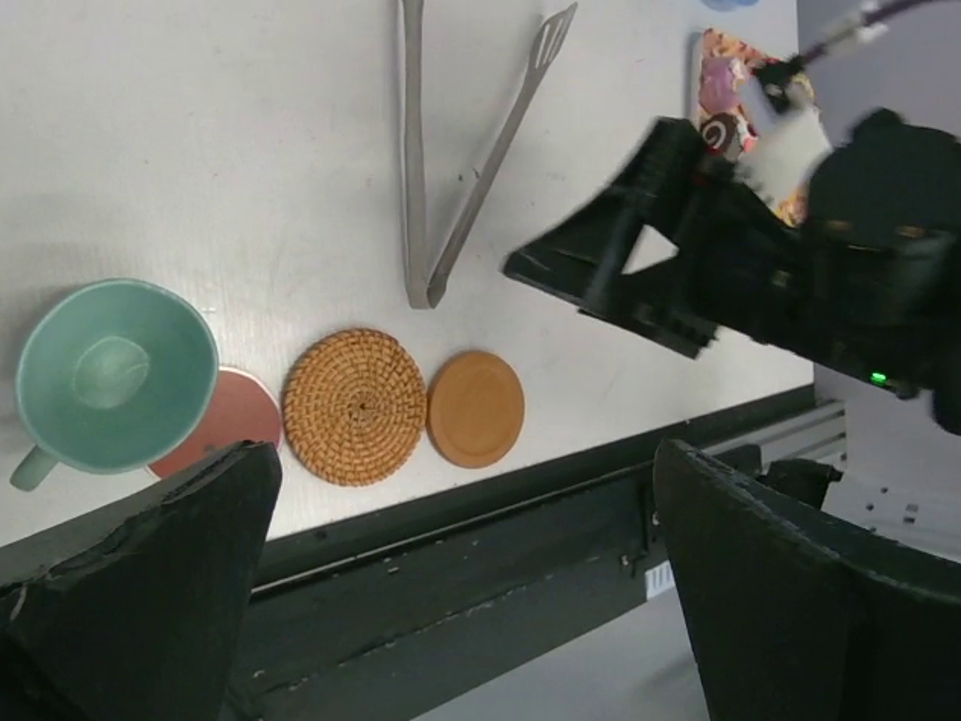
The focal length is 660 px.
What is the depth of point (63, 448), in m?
0.313
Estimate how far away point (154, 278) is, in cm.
38.2
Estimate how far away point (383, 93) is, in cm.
46.1
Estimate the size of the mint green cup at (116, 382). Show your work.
True size ≈ 9.5 cm
Opposite edges: (112, 470), (121, 279)
Size in the image = √((121 − 112)² + (470 − 279)²) = 191 px
